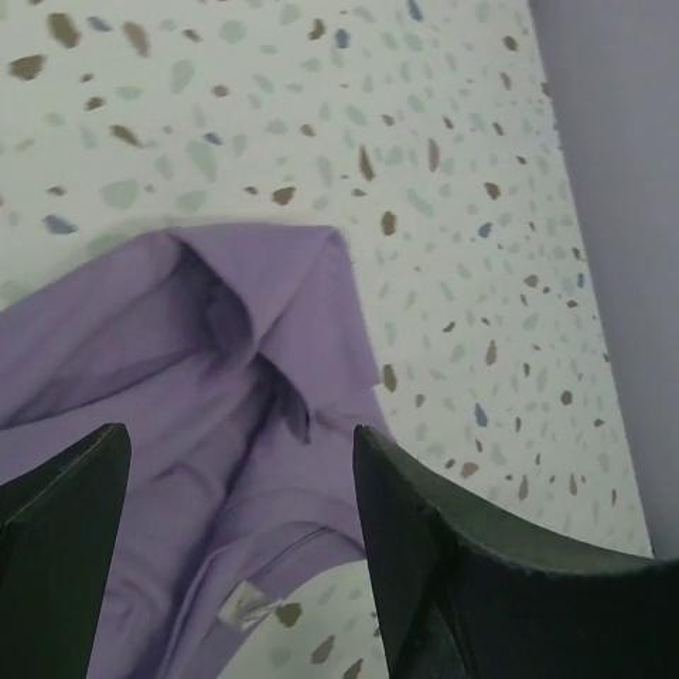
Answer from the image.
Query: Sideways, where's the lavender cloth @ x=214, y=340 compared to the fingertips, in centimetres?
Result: Maybe 2.3 cm left.
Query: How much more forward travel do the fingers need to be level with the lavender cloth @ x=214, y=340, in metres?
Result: 0.133 m along the approach axis.
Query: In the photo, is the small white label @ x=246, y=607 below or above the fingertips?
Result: In the photo, the small white label @ x=246, y=607 is below the fingertips.
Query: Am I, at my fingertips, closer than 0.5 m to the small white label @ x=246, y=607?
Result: Yes
